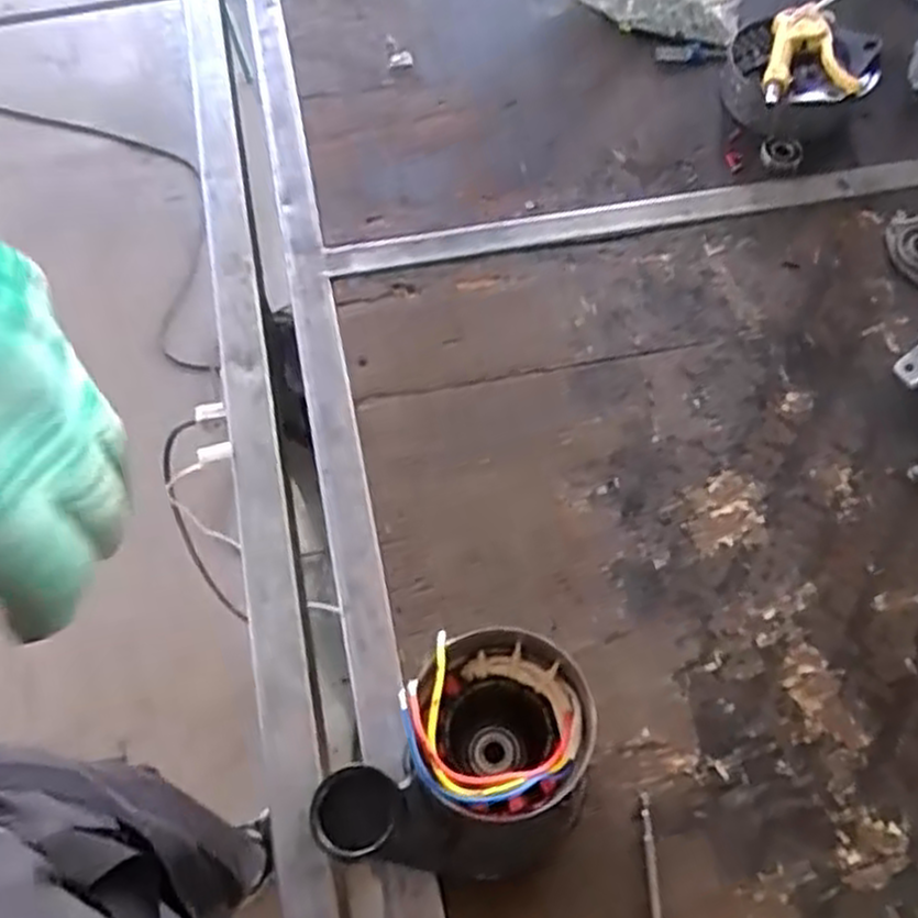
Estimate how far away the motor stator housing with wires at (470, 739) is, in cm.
48.3
